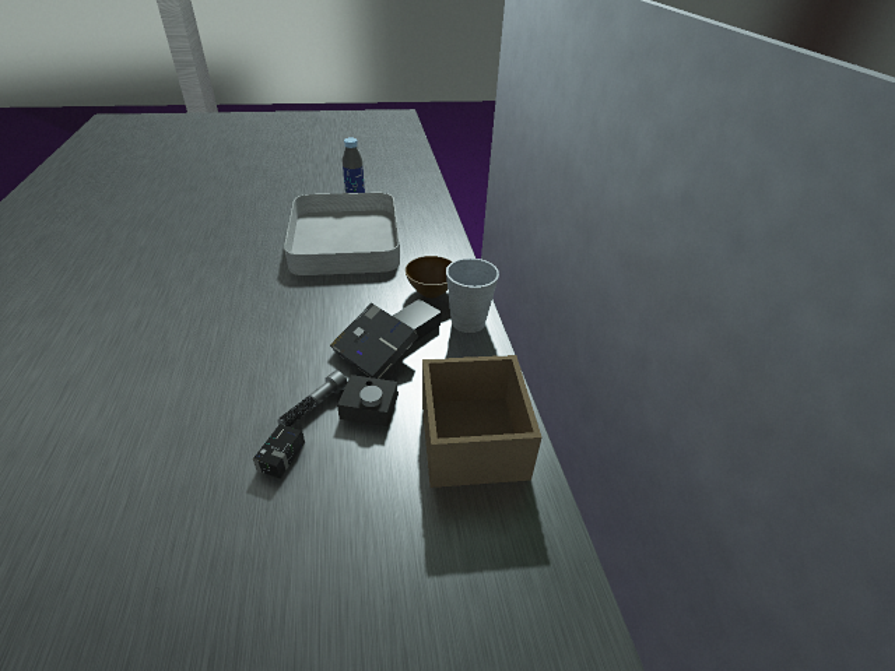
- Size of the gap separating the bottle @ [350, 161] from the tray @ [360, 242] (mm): 46 millimetres
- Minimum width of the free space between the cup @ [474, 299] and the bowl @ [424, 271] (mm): 24 millimetres
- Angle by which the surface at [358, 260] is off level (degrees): 90 deg
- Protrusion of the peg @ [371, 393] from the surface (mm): 11 millimetres
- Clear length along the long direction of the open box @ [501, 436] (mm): 132 millimetres
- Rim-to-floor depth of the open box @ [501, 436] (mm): 82 millimetres
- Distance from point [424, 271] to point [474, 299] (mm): 195 millimetres
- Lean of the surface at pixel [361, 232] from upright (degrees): 90 deg
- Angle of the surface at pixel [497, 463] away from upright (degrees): 0 deg
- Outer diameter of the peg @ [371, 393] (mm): 31 millimetres
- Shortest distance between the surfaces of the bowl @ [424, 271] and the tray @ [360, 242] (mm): 60 millimetres
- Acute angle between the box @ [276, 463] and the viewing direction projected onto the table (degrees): 17 deg
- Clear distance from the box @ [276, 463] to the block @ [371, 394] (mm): 60 millimetres
